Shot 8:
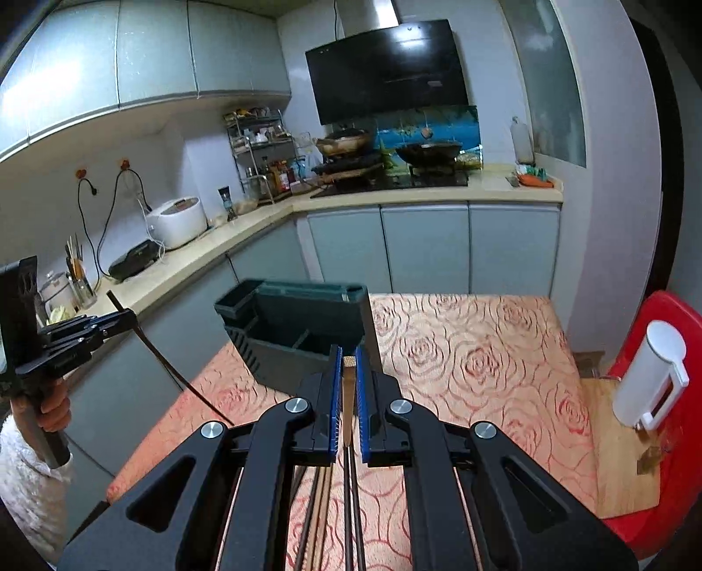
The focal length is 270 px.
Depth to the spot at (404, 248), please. 44.5 in.
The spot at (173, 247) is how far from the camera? 40.6 in.
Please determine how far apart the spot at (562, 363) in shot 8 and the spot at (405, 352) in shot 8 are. 10.4 in.
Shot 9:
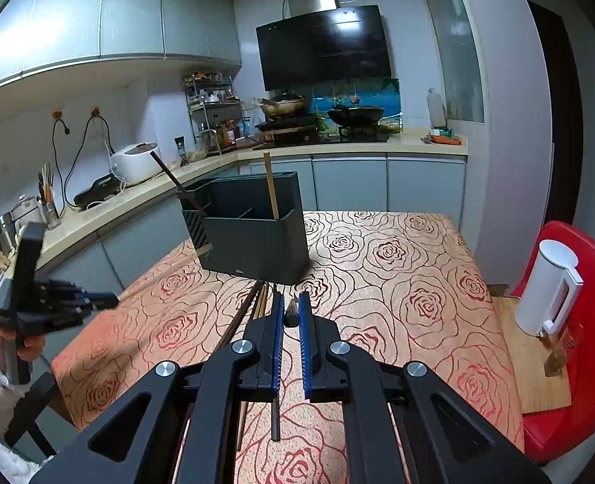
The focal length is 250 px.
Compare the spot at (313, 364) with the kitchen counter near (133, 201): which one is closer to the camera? The spot at (313, 364).
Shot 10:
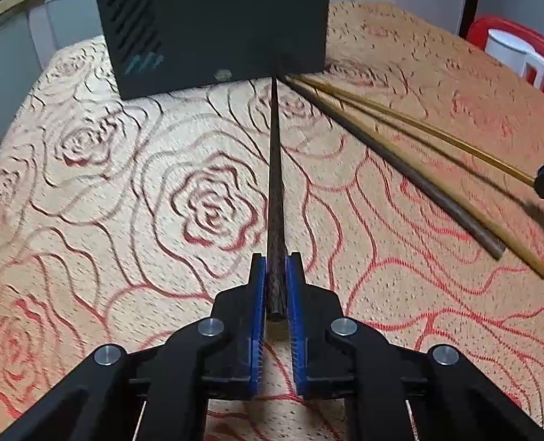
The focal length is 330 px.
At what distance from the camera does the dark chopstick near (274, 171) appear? 7.8 in.
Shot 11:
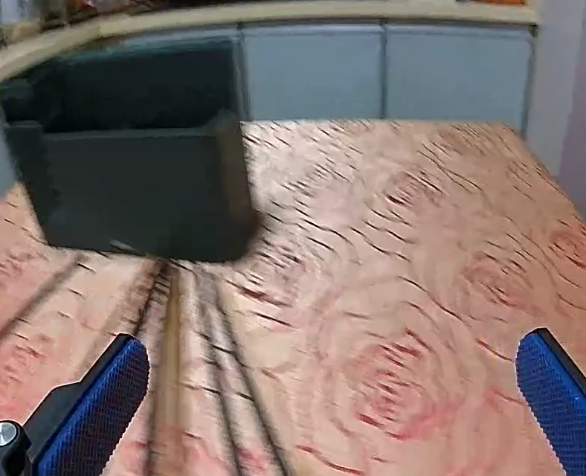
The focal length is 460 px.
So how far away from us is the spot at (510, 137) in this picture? 20.6 in.
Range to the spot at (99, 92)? 13.4 in.
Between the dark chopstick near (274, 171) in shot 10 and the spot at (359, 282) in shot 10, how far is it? 3.3 in.
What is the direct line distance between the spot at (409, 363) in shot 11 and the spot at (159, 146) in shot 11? 8.7 in.
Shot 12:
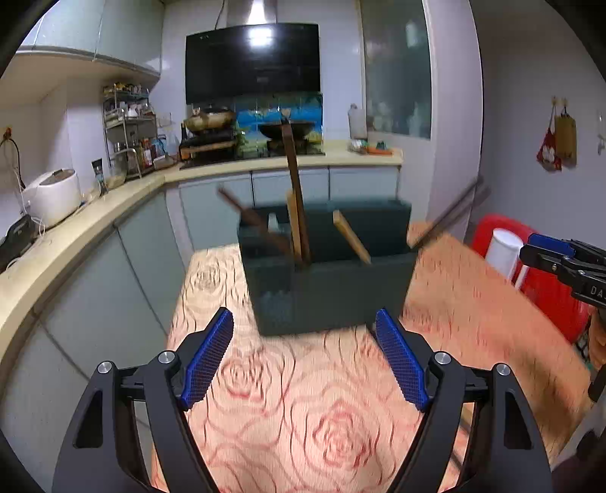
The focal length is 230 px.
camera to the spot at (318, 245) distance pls 11.1 in.
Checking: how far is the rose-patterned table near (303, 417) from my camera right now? 8.0 in.
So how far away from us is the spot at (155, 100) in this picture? 43.7 in.
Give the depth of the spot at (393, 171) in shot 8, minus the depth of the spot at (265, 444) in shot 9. 50.6 in.
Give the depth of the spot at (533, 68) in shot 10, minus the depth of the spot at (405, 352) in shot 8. 3.6 in.
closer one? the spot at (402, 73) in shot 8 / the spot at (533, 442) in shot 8 The spot at (533, 442) in shot 8.
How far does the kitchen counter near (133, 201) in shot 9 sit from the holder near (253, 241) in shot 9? 26.0 in.
